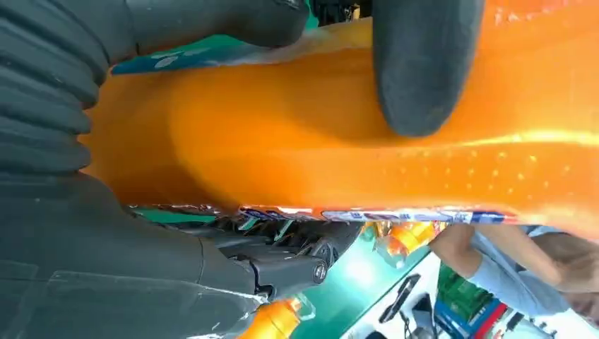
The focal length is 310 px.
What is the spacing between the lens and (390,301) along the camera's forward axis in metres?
0.779

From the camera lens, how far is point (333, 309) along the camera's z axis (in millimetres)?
596

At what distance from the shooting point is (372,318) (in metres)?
0.767
